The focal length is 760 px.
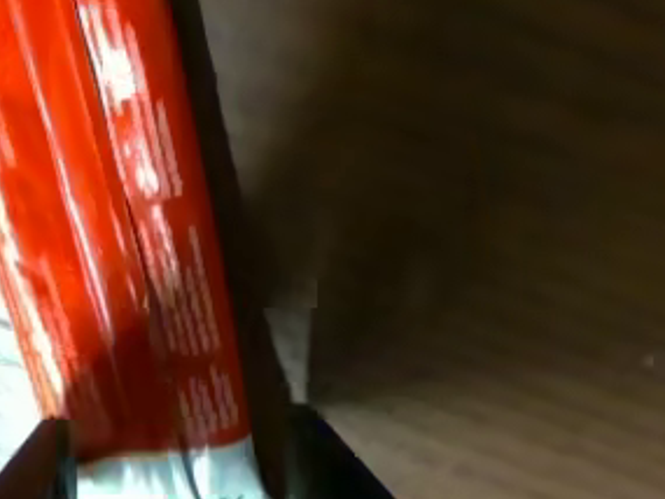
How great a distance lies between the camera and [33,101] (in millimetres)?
77

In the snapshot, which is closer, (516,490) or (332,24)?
(332,24)

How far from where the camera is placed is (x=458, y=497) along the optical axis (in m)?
0.112

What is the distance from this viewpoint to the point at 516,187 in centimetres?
9.6

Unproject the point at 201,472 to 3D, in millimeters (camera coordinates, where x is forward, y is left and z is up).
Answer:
(97, 17, -28)

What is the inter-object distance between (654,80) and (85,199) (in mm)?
65

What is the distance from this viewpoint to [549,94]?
0.092 metres

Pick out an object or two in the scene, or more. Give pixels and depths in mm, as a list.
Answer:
- red packet (54, 136): 79 mm

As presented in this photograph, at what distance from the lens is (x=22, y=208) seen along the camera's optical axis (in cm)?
8.1

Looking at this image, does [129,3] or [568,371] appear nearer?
[129,3]

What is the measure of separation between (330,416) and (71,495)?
0.037 metres

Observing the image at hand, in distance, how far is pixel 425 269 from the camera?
100 mm

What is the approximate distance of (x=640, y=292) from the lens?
10.1 cm

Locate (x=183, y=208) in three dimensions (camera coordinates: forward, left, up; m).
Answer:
(0.085, 0.017, 0.005)

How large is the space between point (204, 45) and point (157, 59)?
10 millimetres

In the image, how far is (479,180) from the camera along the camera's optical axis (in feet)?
0.314
